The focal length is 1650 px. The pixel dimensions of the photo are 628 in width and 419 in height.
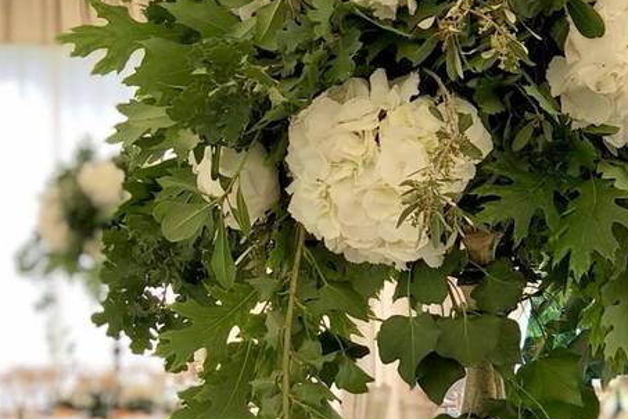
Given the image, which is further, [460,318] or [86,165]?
[86,165]

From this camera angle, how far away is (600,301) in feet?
4.23

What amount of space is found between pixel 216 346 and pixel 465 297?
225mm

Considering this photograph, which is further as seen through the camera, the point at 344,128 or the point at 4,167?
the point at 4,167

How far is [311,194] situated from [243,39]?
13cm

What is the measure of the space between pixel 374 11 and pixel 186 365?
320mm

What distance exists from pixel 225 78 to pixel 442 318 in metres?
0.25

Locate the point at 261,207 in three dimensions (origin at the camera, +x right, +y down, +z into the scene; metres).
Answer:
(-0.04, 0.00, 1.31)

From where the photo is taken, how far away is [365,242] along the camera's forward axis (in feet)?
4.03

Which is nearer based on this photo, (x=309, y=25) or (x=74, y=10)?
(x=309, y=25)

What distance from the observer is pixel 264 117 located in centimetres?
127

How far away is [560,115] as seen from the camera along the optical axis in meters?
1.28

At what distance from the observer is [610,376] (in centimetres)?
139

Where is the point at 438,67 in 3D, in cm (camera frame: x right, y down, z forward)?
(10, -11, 128)

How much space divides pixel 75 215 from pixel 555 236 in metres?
6.86

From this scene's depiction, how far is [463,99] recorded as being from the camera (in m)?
1.27

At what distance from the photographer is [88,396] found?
7.65 meters

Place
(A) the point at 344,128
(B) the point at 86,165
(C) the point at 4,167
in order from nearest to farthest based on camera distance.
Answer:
(A) the point at 344,128
(B) the point at 86,165
(C) the point at 4,167

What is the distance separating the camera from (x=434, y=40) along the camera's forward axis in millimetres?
1243

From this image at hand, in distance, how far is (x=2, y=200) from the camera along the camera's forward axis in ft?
34.1

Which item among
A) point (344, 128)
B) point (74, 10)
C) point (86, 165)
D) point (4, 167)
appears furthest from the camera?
point (4, 167)

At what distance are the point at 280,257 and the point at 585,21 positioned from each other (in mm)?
301

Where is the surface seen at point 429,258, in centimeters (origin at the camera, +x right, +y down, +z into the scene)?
(9, 4, 126)
